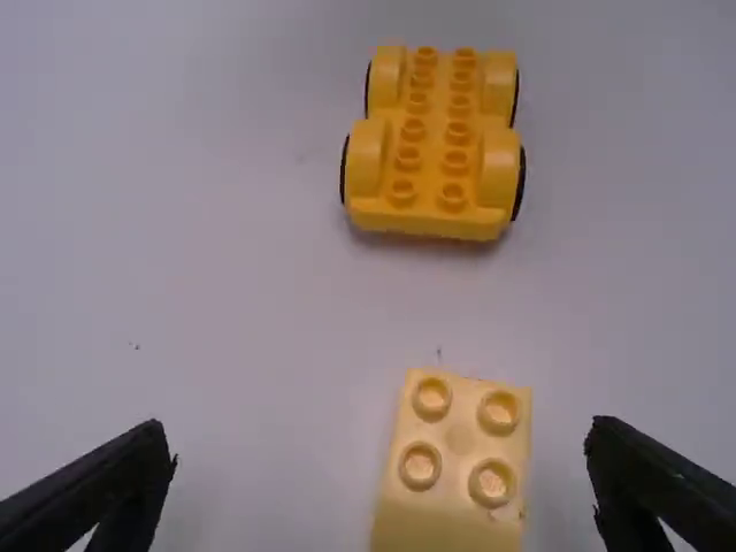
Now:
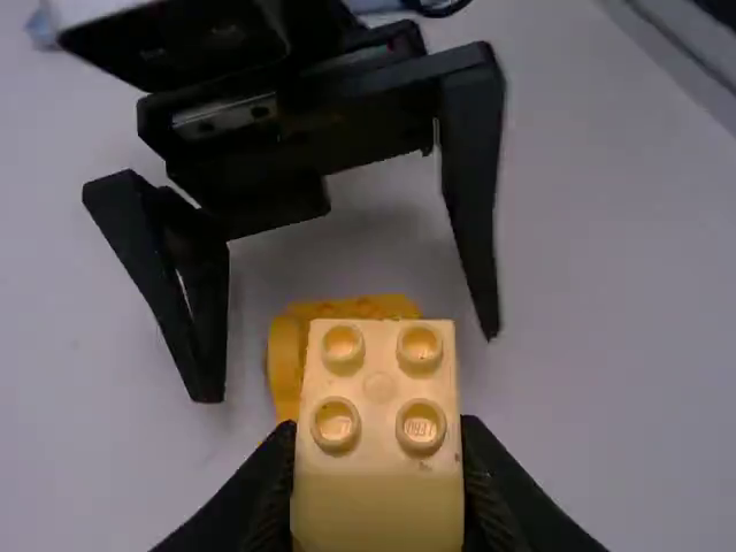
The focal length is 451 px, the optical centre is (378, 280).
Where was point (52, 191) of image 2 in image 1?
out of view
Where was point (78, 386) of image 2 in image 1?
[192, 102]
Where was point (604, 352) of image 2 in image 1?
[676, 145]
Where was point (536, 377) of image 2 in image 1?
[604, 152]
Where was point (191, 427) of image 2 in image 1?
[283, 139]
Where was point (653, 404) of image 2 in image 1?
[717, 187]
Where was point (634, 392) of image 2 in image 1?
[699, 176]
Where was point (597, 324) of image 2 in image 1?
[675, 126]
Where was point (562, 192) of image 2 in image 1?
[667, 27]
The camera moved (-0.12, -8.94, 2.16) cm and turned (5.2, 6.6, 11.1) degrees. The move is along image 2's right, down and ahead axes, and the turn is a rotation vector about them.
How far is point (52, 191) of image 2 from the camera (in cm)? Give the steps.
In image 1: out of view, so can't triangulate
Depth by eye ≈ 26.7 cm
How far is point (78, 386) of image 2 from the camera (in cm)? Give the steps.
In image 1: (192, 102)
Lens distortion: small
With the camera's turn undone = (192, 102) rotated by (-5.2, -6.6, -11.1) degrees = (106, 183)
Parallax in y = 183 - 386 = -203 px
Pixels from centre = 183 - 280 = -97 px
Depth = (focal length · move down - pixels from centre · move ahead) / parallax = (451 · (-8.94) - (-97) · 2.16) / (-203) = (-4031.94 - (-209.52)) / (-203) = -3822.42 / (-203) = 18.8 cm
